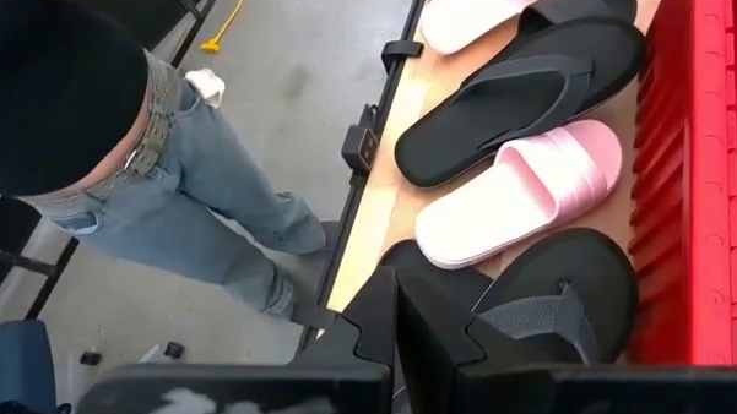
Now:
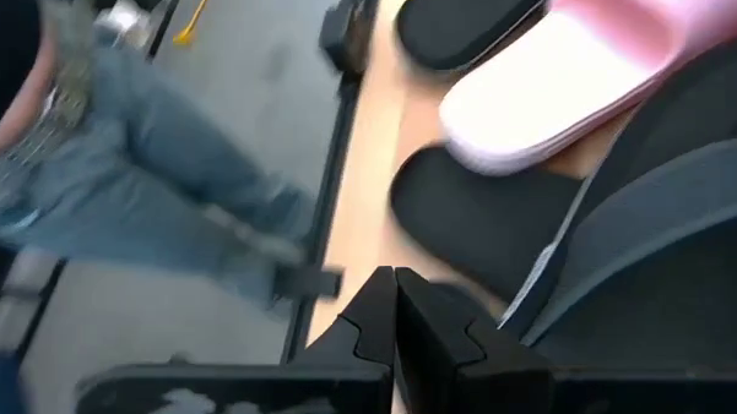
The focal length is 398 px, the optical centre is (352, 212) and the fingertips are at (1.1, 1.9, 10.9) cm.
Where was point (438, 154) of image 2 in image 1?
[413, 245]
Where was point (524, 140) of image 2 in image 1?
[461, 253]
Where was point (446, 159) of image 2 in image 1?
[416, 252]
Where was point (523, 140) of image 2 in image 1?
[460, 253]
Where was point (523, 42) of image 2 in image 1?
[474, 183]
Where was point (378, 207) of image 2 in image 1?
[371, 264]
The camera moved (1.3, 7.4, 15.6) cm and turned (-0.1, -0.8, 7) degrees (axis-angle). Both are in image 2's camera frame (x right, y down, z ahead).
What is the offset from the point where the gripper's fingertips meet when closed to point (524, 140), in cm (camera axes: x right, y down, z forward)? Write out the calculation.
Same point in image 1: (461, 253)
Lens distortion: small
Without the rotation = (461, 253) rotated by (0.1, 0.8, -7) degrees = (471, 238)
Parallax in y = 238 - 140 = 98 px
Pixels from centre = 238 - 212 = 26 px
Depth = (focal length * move down - pixels from centre * move ahead) / parallax = (398 * 7.4 - 26 * 15.6) / 98 = (2945.2 - 405.6) / 98 = 2539.6 / 98 = 25.9 cm
Right of the camera = (x - centre x) * depth / focal length = (524 - 352) * 25.9 / 398 = 11.2 cm
Down from the camera = (y - centre y) * depth / focal length = (140 - 212) * 25.9 / 398 = -4.7 cm
From the fingertips = (right, down, depth) - fingertips = (11.2, -4.7, 25.9) - (1.1, 1.9, 10.9) = (10.1, -6.6, 15.0) cm
Between the fingers? no
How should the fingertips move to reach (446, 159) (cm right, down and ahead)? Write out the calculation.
Same point in image 1: (416, 252)
Lens distortion: small
Without the rotation = (416, 252) rotated by (0.1, 0.8, -7) degrees = (426, 243)
Parallax in y = 243 - 159 = 84 px
Pixels from centre = 243 - 212 = 31 px
Depth = (focal length * move down - pixels from centre * move ahead) / parallax = (398 * 7.4 - 31 * 15.6) / 84 = (2945.2 - 483.6) / 84 = 2461.6 / 84 = 29.3 cm
Right of the camera = (x - centre x) * depth / focal length = (446 - 352) * 29.3 / 398 = 6.9 cm
Down from the camera = (y - centre y) * depth / focal length = (159 - 212) * 29.3 / 398 = -3.9 cm
From the fingertips = (right, down, depth) - fingertips = (6.9, -3.9, 29.3) - (1.1, 1.9, 10.9) = (5.8, -5.8, 18.4) cm
Between the fingers? no
